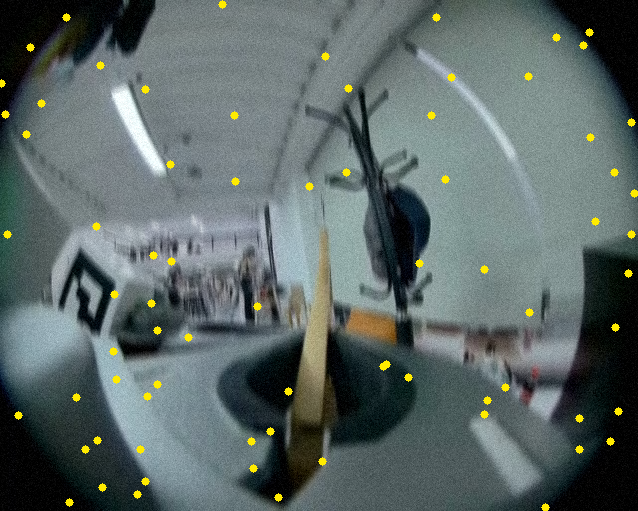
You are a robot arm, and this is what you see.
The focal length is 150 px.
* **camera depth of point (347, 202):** 1.3 m
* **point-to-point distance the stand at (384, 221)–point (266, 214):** 3.6 m
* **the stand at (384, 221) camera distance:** 0.4 m
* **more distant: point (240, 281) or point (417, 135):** point (240, 281)
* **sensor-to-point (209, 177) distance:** 2.0 m
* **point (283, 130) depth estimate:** 1.6 m
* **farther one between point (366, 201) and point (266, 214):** point (266, 214)
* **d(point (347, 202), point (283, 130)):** 1.4 m
